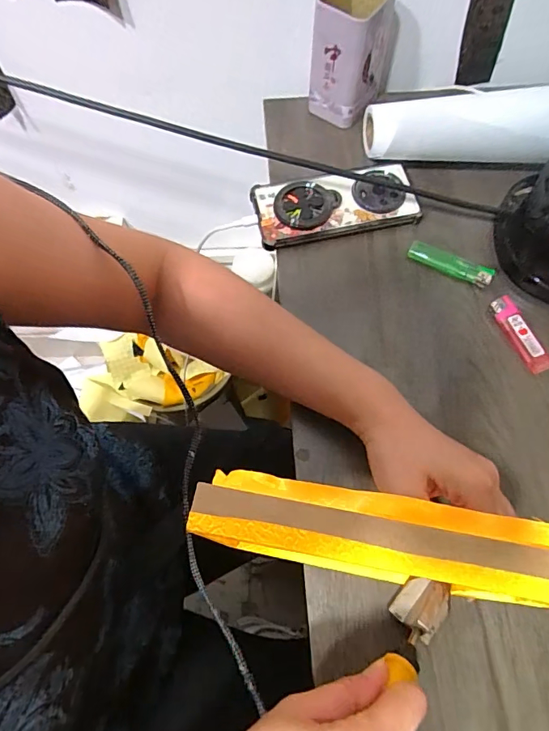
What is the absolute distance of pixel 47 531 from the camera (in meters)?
0.237

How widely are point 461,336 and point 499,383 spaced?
5.3 cm

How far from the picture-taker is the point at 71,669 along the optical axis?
0.233 m

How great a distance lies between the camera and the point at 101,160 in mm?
679

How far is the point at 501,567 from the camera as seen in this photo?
0.186 meters

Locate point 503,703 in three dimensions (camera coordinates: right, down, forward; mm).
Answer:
(157, 232, 306)

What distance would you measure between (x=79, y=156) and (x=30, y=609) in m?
0.644

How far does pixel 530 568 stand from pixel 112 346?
81.3 centimetres

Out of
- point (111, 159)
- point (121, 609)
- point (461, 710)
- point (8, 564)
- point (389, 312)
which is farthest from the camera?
point (111, 159)

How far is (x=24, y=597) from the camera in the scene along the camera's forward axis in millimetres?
219

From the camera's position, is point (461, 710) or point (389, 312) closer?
point (461, 710)

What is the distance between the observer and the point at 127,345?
2.880 feet

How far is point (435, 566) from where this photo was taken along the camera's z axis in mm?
187

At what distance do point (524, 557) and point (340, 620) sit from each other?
18.4 centimetres

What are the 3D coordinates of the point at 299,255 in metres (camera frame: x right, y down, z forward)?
(0.025, -0.110, 0.458)

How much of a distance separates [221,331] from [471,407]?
22.5cm

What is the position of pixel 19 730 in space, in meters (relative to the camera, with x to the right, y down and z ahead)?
(-0.109, 0.156, 0.194)

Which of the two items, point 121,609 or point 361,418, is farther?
point 121,609

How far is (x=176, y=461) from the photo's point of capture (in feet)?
1.669

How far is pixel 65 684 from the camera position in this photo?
226 mm

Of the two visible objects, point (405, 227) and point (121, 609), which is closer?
point (121, 609)

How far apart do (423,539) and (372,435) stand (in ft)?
0.442

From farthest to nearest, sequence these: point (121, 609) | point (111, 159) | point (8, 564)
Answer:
point (111, 159) > point (121, 609) > point (8, 564)
